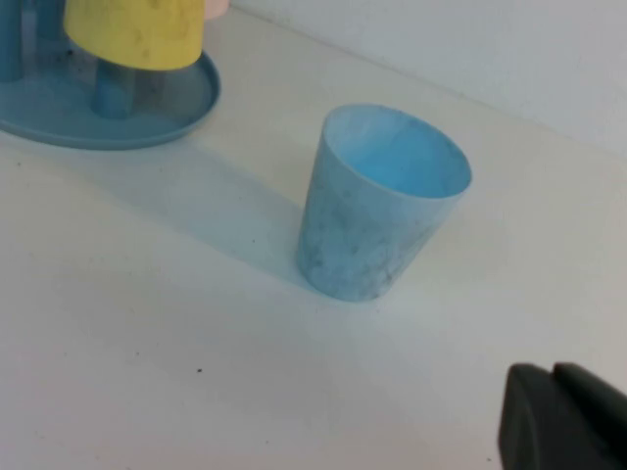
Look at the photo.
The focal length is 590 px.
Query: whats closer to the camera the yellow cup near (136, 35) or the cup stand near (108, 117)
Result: The yellow cup
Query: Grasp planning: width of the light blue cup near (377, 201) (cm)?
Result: 6.9 cm
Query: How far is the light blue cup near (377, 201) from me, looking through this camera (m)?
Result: 0.275 m
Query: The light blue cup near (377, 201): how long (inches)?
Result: 4.2 in
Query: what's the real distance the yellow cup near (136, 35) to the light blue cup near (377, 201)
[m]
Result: 0.157 m
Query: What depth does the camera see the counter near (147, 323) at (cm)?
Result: 28.2 cm
